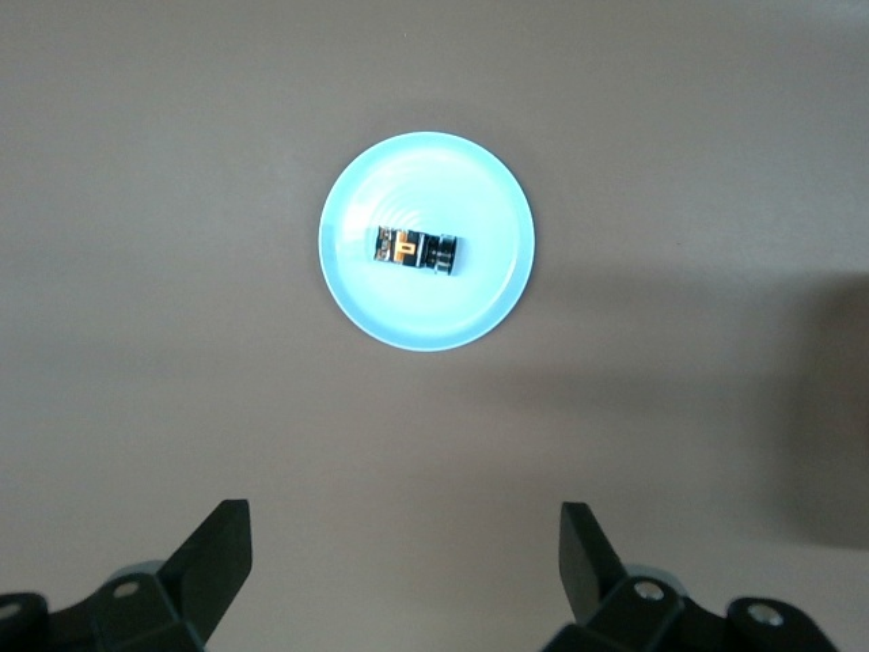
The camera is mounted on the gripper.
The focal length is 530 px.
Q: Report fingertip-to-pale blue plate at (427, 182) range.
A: 13.6 inches.
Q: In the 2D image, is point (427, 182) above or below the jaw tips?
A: Above.
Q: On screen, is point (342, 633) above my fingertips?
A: No.
